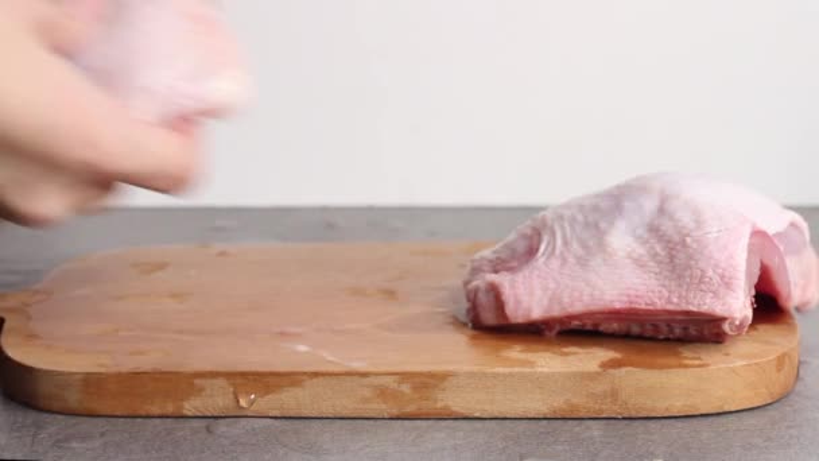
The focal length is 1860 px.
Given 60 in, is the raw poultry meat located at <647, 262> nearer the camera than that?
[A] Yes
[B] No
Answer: A
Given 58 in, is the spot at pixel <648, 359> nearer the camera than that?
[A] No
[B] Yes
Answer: B
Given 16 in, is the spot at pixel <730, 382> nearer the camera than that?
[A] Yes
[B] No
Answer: B
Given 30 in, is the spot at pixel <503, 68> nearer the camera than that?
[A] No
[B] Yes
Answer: A
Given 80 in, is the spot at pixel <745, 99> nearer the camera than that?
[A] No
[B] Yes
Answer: B
